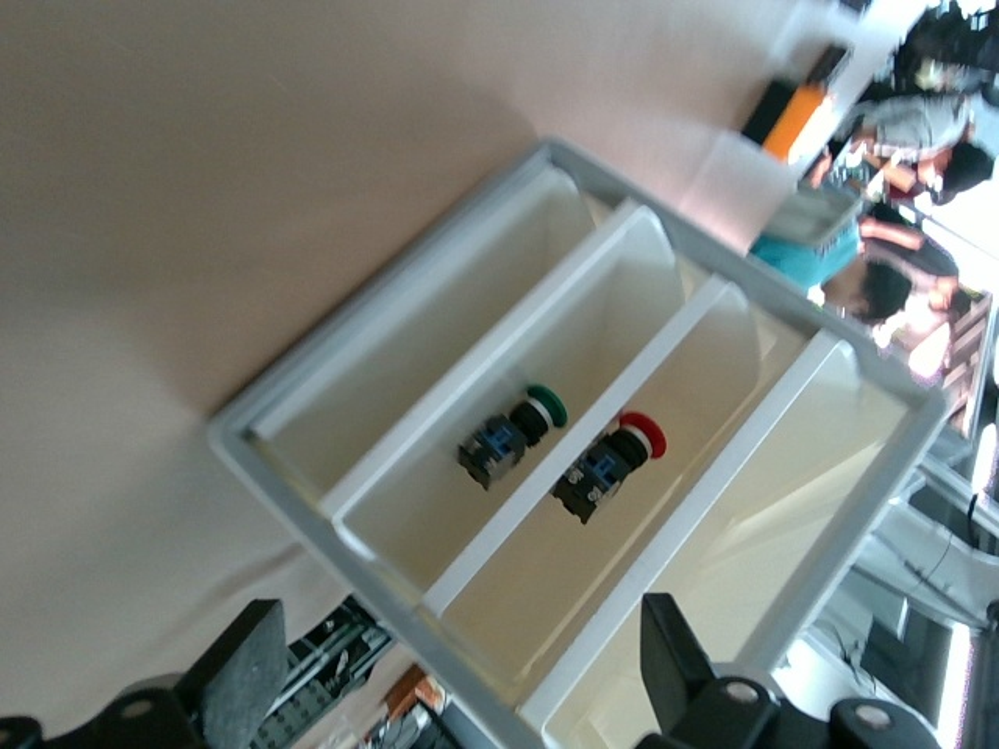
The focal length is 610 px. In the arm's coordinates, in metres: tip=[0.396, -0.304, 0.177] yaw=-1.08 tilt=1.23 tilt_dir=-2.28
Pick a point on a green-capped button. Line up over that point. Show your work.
Green-capped button: pixel (508, 439)
Spot straight below the gripper: (100, 232)
Gap right in the image ≈ 0.095 m
Gap up in the image ≈ -0.215 m
Image right, in the arm's axes = (cos(yaw), sin(yaw)) = (cos(-1.08), sin(-1.08)) = (0.471, -0.882)
Image up, in the arm's axes = (-sin(yaw), cos(yaw)) = (0.882, 0.471)
Move = gap right · image right + gap up · image up = 0.095 · (0.471, -0.882) + (-0.215) · (0.882, 0.471) = (-0.145, -0.185) m
Goal = tip + move = (0.396, -0.304) + (-0.145, -0.185) = (0.251, -0.489) m
Length of the move = √((-0.145)² + (-0.185)²) = 0.235 m
Lined up before the move (within 0.02 m)? 0.235 ≥ 0.02, so no
